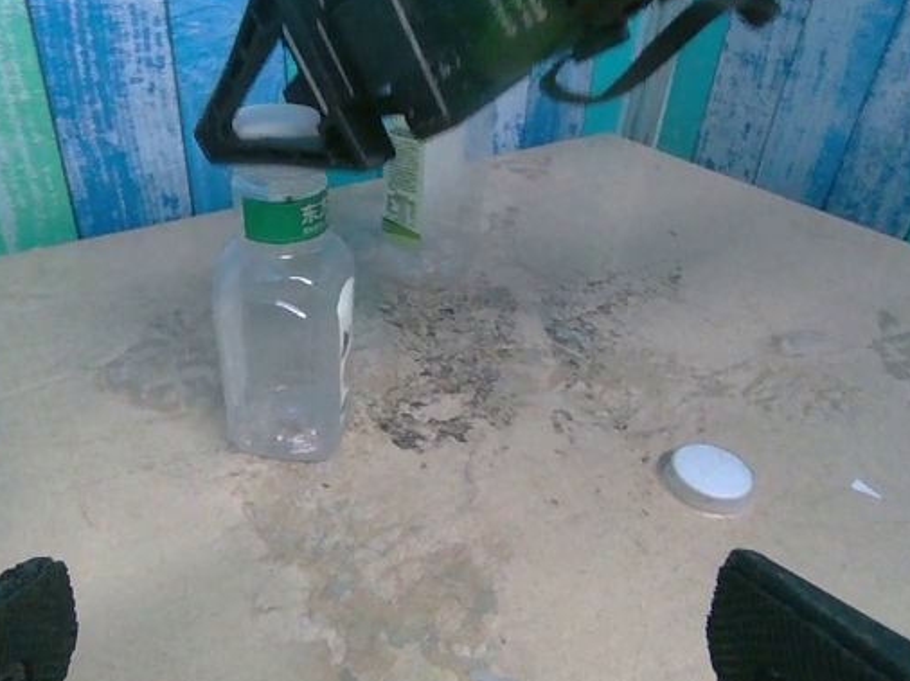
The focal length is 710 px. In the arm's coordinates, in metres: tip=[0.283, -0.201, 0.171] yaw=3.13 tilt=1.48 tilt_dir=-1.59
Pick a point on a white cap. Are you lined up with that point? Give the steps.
White cap: at (709, 478)
Where the gripper would land, going straight down: below the picture
Error right in the picture ≈ 0.158 m
Error up in the picture ≈ 0.187 m
Picture right, in the arm's axes = (cos(yaw), sin(yaw)) = (cos(3.13), sin(3.13)) = (-1.000, 0.012)
Picture up, in the arm's axes = (-sin(yaw), cos(yaw)) = (-0.012, -1.000)
Move = error right × picture right + error up × picture up = 0.158 × (-1.000, 0.012) + 0.187 × (-0.012, -1.000) = (-0.160, -0.185) m
Goal = tip + move = (0.283, -0.201) + (-0.160, -0.185) = (0.123, -0.386) m
Distance to move = √((-0.160)² + (-0.185)²) = 0.245 m
Lined up (within 0.02 m)? 0.245 ≥ 0.02, so no
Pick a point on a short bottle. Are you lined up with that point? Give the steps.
Short bottle: at (285, 272)
Where the gripper would land, going straight down: below the picture
Error right in the picture ≈ -0.042 m
Error up in the picture ≈ 0.203 m
Picture right, in the arm's axes = (cos(yaw), sin(yaw)) = (cos(3.13), sin(3.13)) = (-1.000, 0.012)
Picture up, in the arm's axes = (-sin(yaw), cos(yaw)) = (-0.012, -1.000)
Move = error right × picture right + error up × picture up = -0.042 × (-1.000, 0.012) + 0.203 × (-0.012, -1.000) = (0.040, -0.204) m
Goal = tip + move = (0.283, -0.201) + (0.040, -0.204) = (0.323, -0.405) m
Distance to move = √(0.040² + (-0.204)²) = 0.208 m
Lined up (within 0.02 m)? 0.208 ≥ 0.02, so no
